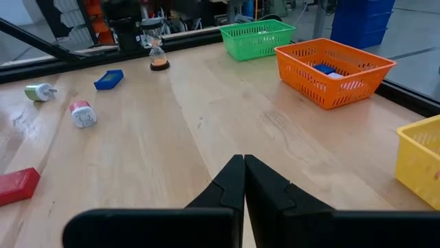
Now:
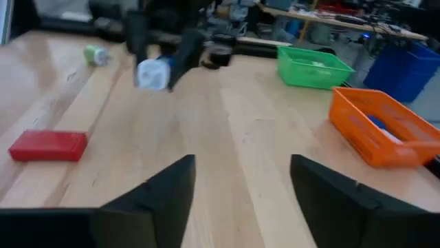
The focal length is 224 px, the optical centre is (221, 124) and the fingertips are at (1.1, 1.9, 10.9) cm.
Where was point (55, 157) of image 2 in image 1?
[6, 200]
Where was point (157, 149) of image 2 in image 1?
[112, 160]
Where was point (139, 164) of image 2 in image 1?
[95, 181]
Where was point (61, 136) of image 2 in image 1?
[10, 177]
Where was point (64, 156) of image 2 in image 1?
[15, 196]
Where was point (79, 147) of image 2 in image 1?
[29, 183]
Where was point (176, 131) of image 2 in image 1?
[130, 137]
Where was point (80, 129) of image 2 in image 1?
[31, 166]
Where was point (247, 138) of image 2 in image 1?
[202, 122]
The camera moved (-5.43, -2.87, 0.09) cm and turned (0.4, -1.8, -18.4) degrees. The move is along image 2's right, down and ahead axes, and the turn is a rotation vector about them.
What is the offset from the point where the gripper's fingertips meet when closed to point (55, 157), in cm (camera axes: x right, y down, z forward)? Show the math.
In image 1: (6, 200)
Lens distortion: small
Corrected for the turn = (6, 200) rotated by (-0.4, 1.8, 18.4) degrees = (6, 131)
Shift in x = 6 - 55 = -49 px
Pixels from centre = 6 - 221 = -215 px
Depth = (focal length * move right - pixels from centre * move ahead) / shift = (224 * (-5.43) - (-215) * 0.09) / (-49) = (-1216.32 - (-19.35)) / (-49) = -1196.97 / (-49) = 24.4 cm
Right of the camera: about -18.4 cm
Down from the camera: about 3.6 cm
Offset = (right, down, depth) - fingertips = (-18.4, 3.6, 24.4) - (1.1, 1.9, 10.9) = (-19.5, 1.7, 13.5) cm
Between the fingers? no
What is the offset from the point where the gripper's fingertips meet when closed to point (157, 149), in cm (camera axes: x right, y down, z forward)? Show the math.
In image 1: (112, 160)
Lens distortion: small
Corrected for the turn = (112, 160) rotated by (-0.4, 1.8, 18.4) degrees = (114, 126)
Shift in x = 114 - 157 = -43 px
Pixels from centre = 114 - 221 = -107 px
Depth = (focal length * move right - pixels from centre * move ahead) / shift = (224 * (-5.43) - (-107) * 0.09) / (-43) = (-1216.32 - (-9.63)) / (-43) = -1206.69 / (-43) = 28.1 cm
Right of the camera: about -8.2 cm
Down from the camera: about 3.1 cm
Offset = (right, down, depth) - fingertips = (-8.2, 3.1, 28.1) - (1.1, 1.9, 10.9) = (-9.3, 1.2, 17.2) cm
Between the fingers? no
